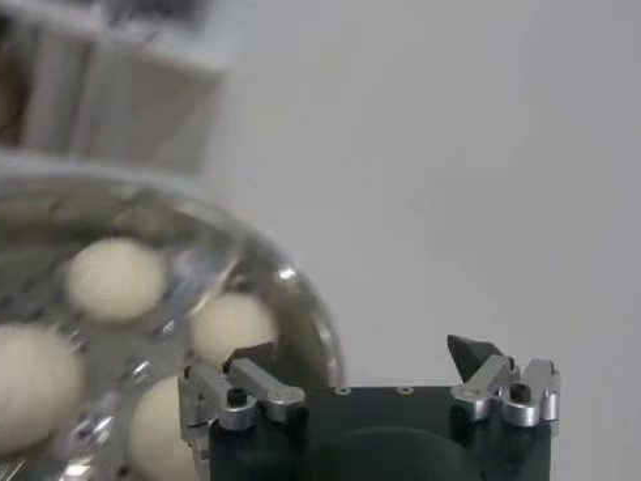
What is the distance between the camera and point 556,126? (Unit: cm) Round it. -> 42 centimeters, roughly.
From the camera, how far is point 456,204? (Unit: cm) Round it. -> It's roughly 49 centimeters from the lens.
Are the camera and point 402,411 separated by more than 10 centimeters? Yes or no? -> yes
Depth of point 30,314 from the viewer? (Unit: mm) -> Around 334 millimeters.
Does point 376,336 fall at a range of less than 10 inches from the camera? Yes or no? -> no
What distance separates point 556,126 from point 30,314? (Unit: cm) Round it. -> Roughly 50 centimeters in a straight line.
